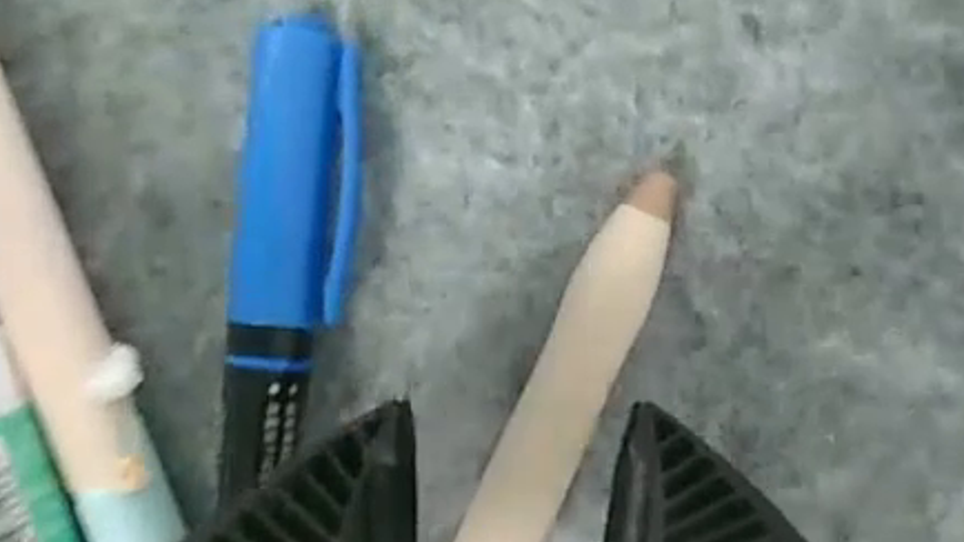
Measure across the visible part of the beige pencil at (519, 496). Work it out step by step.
True size ≈ 1.2 cm
Endpoints: (481, 480), (558, 513)
Apparent size = √((558 − 481)² + (513 − 480)²) = 84 px
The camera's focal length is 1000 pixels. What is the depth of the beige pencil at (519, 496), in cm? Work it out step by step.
Depth = focal length × true size ÷ apparent size = 1000 × 1.2 ÷ 84 = 14.3 cm
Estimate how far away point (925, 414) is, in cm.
13.5
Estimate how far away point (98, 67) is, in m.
0.15
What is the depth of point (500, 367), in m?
0.14
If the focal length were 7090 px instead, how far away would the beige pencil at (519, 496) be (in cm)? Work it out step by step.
Depth = focal length × true size ÷ apparent size = 7090 × 1.2 ÷ 84 = 101.3 cm
